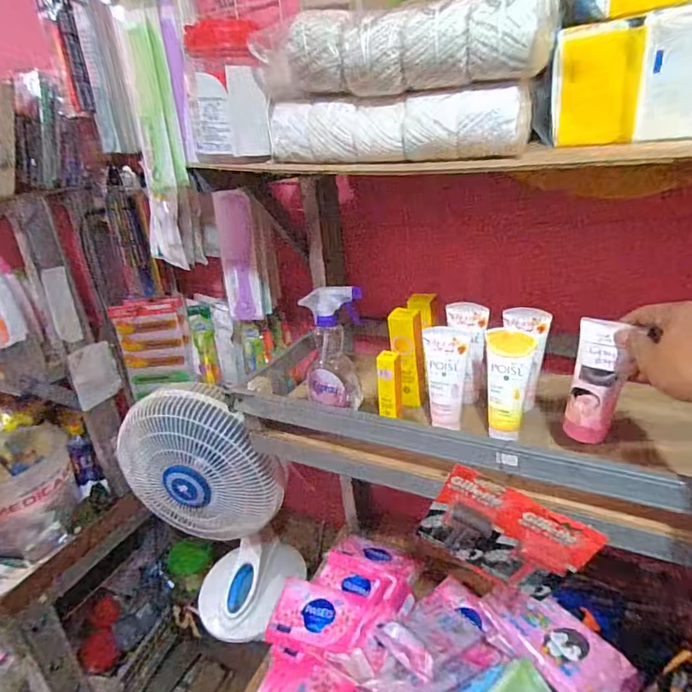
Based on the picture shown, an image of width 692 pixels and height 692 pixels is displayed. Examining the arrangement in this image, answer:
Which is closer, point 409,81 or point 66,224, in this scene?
point 409,81

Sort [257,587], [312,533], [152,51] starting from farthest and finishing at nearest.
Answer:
1. [312,533]
2. [257,587]
3. [152,51]

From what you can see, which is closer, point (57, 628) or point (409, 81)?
point (409, 81)

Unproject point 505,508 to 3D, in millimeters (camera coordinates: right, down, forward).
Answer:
(179, 183, 529)

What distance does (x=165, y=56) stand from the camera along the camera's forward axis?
0.638m

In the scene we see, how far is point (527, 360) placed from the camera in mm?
563

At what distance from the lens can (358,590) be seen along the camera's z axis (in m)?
0.866

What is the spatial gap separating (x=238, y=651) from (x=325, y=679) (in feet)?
3.678

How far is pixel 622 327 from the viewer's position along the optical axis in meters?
0.470

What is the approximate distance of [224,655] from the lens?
1.571 metres

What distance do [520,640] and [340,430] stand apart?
1.319ft

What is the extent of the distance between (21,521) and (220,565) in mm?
453

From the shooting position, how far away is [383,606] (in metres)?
0.749

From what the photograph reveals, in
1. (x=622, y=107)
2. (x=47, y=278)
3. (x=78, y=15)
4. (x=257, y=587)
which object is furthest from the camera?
(x=257, y=587)

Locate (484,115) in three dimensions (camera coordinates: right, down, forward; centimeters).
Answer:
(12.4, -20.7, 41.8)

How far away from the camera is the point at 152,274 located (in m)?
0.976

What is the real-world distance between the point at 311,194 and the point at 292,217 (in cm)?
4.8

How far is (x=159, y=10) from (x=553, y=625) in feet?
3.400

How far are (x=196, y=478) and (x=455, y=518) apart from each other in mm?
522

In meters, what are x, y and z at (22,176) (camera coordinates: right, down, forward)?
(-0.665, -0.348, 0.933)

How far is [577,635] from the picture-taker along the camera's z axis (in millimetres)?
664

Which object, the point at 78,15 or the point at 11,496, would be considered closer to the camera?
the point at 78,15

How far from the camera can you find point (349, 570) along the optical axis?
2.892ft
